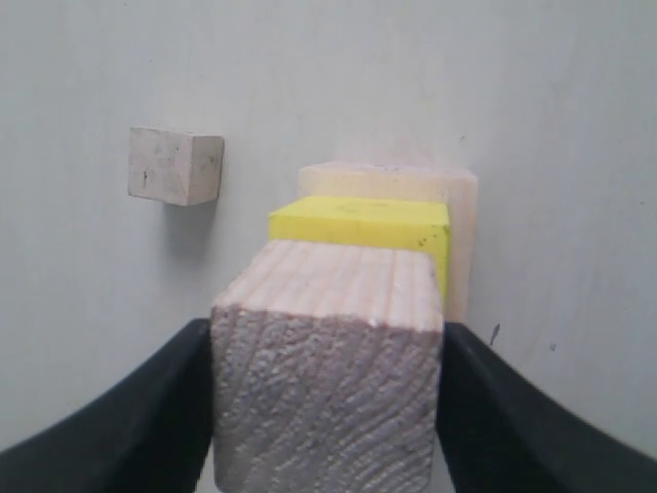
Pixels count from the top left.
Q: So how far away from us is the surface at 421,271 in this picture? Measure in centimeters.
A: 12.5 cm
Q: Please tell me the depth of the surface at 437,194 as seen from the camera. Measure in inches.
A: 8.5 in
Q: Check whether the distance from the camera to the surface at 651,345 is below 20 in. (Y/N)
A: Y
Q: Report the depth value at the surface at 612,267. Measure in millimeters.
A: 277 mm
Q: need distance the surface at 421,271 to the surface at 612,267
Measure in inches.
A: 7.9 in
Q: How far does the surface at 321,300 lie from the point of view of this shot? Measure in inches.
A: 4.1 in
